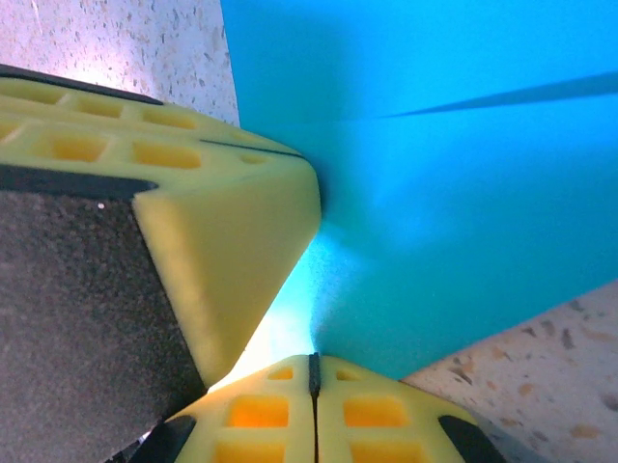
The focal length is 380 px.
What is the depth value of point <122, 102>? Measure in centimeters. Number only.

7.4

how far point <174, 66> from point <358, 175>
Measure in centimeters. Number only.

7.5

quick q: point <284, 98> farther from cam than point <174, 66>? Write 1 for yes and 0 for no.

0

